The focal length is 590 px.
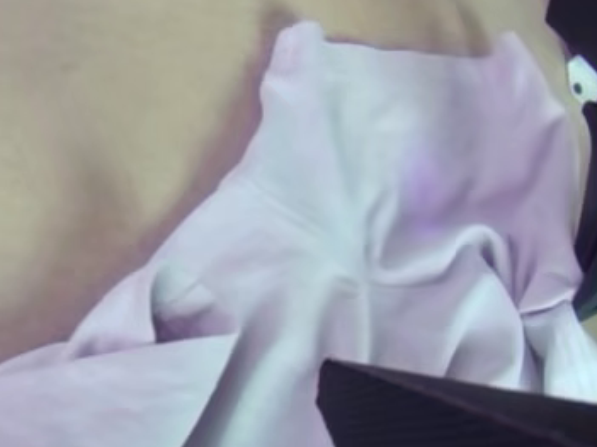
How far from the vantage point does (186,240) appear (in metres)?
0.22

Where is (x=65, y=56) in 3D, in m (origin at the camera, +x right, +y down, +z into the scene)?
(-0.091, -0.068, 0.216)

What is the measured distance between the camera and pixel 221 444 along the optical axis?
190 mm

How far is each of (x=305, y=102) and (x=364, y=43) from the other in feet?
0.18

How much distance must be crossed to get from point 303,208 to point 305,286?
0.108ft

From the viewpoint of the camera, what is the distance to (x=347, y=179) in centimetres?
26.1

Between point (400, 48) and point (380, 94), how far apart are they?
0.117ft

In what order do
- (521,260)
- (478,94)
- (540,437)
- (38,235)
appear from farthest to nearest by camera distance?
1. (478,94)
2. (521,260)
3. (38,235)
4. (540,437)

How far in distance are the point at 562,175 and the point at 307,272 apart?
143 mm

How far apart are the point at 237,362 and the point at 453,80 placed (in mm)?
195

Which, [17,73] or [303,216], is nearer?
[17,73]

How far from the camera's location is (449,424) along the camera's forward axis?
73mm

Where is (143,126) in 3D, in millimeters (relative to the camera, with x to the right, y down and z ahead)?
(-60, -39, 224)

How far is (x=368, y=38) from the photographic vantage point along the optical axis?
11.41 inches

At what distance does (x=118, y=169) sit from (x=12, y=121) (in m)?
0.04

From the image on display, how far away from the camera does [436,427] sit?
0.08 m

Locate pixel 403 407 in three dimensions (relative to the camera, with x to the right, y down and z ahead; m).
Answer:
(0.017, 0.027, 0.085)

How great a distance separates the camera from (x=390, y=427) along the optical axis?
0.289 feet

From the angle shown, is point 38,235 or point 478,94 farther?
point 478,94

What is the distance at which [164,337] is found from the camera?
0.20 meters

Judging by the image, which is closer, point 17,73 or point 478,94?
point 17,73

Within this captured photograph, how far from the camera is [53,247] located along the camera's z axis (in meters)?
0.20

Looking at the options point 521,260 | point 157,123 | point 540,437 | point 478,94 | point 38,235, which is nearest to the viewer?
point 540,437
